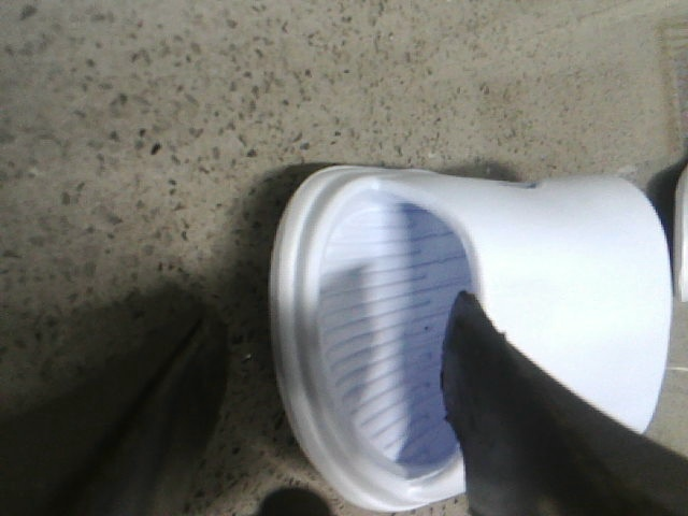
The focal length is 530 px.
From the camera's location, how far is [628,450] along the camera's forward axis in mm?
68

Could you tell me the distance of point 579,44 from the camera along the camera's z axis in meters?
0.28

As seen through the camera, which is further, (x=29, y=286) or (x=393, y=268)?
(x=393, y=268)

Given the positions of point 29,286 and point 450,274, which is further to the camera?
point 450,274

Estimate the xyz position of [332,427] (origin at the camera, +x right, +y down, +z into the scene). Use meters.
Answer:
(-0.003, 0.044, 0.122)

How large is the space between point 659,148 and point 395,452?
0.31 meters

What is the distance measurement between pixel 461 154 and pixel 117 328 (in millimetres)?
140

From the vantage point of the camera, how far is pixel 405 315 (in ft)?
0.47

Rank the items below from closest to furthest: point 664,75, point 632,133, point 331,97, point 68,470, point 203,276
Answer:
point 68,470 < point 203,276 < point 331,97 < point 632,133 < point 664,75

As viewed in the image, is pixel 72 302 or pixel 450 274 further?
pixel 450 274

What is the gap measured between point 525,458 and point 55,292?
0.09 metres

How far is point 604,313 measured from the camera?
6.02 inches

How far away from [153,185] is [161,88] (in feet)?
0.08

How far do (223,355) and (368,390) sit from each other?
0.130 feet

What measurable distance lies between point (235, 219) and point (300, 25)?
0.06 metres

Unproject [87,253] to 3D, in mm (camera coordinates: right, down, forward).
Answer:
(-55, 4, 113)

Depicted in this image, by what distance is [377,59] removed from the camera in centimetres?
17.6

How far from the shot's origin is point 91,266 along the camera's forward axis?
0.11 m

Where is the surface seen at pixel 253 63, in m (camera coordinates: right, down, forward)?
(-0.025, -0.046, 0.143)

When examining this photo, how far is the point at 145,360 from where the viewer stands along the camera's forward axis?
8.8 cm

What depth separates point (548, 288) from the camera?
0.473 feet

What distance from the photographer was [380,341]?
0.14 metres

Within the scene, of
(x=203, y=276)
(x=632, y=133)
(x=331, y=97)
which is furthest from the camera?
(x=632, y=133)
